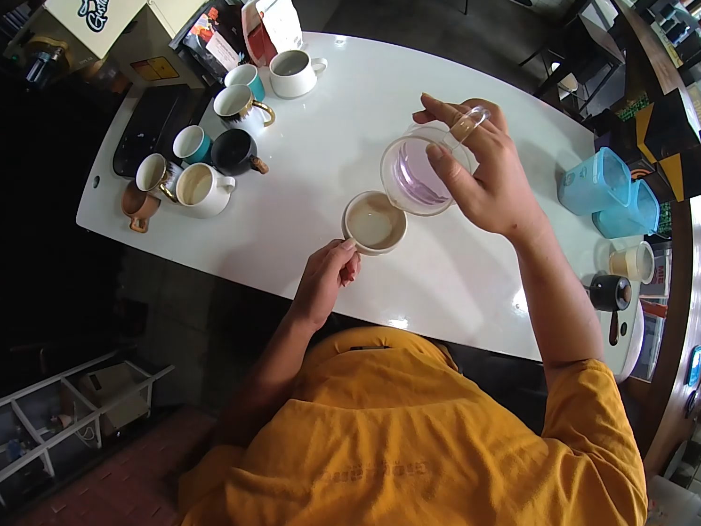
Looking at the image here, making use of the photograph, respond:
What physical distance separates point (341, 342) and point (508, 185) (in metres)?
0.329

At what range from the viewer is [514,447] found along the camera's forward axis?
0.173 m

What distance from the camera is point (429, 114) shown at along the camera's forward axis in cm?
23.8

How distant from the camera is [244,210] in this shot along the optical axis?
51.5 centimetres

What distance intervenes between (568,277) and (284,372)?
1.144 ft

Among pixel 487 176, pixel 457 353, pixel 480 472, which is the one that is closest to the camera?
pixel 480 472

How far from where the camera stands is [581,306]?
9.34 inches

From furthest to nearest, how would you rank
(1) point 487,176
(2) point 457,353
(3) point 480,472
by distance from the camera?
1. (2) point 457,353
2. (1) point 487,176
3. (3) point 480,472

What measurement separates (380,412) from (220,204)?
1.374ft

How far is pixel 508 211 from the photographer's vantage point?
21.3 cm

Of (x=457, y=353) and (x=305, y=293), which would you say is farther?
(x=457, y=353)

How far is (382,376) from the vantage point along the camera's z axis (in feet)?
1.055

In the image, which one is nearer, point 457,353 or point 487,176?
point 487,176

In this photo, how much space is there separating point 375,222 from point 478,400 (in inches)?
10.20

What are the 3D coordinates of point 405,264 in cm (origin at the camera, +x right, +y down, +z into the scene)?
(9.2, 0.3, 48.0)

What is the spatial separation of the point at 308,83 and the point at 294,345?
47.0 cm

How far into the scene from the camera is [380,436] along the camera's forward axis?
0.212 metres

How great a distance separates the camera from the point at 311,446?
20.4cm

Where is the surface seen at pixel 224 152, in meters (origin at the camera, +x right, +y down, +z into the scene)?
(-0.229, -0.203, 0.465)

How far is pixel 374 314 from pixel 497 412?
28.2 cm

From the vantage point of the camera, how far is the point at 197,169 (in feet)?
1.496

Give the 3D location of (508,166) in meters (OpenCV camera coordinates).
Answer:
(0.126, -0.079, 0.199)
